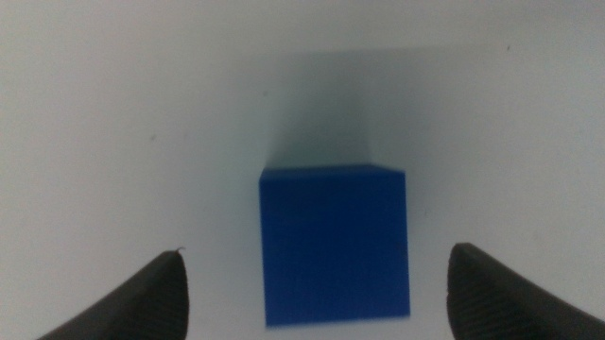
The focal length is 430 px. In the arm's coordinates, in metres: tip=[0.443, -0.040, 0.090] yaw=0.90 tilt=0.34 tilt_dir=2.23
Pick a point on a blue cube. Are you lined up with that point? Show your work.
Blue cube: pixel (335, 234)
Spot straight below the gripper: (311, 250)
Error right in the picture ≈ 0.009 m
Error up in the picture ≈ 0.005 m
Picture right, in the arm's axes = (cos(yaw), sin(yaw)) = (cos(0.90), sin(0.90)) = (0.622, 0.783)
Picture up, in the arm's axes = (-sin(yaw), cos(yaw)) = (-0.783, 0.622)
Move = error right × picture right + error up × picture up = 0.009 × (0.622, 0.783) + 0.005 × (-0.783, 0.622) = (0.002, 0.010) m
Goal = tip + move = (0.443, -0.040) + (0.002, 0.010) = (0.445, -0.030) m
Length of the move = √(0.002² + 0.010²) = 0.010 m
Lined up (within 0.02 m)? 0.010 < 0.02, so yes
